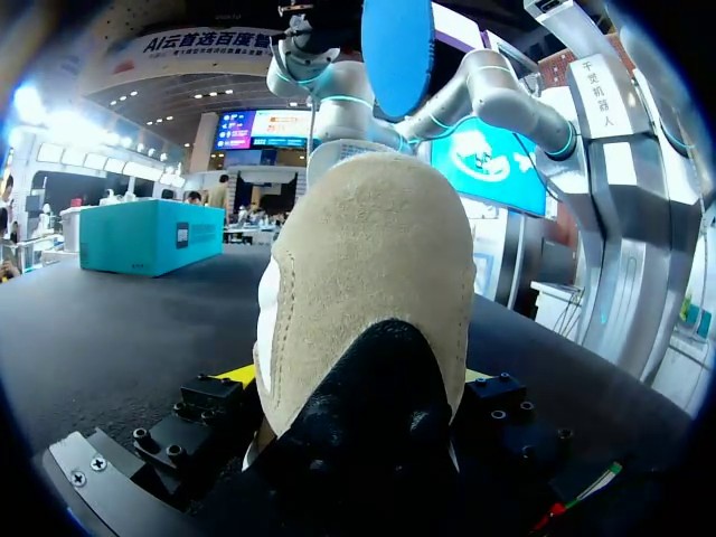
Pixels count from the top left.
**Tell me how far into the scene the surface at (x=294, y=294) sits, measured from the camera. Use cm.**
~6.4 cm.

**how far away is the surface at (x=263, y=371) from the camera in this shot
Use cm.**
~6.6 cm.

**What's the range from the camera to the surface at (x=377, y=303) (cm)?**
~6.2 cm.

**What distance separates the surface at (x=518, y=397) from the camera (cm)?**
~6.1 cm.

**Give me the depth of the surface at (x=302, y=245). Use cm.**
~6.6 cm.

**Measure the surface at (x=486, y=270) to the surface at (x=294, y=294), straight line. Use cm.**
~271.3 cm.

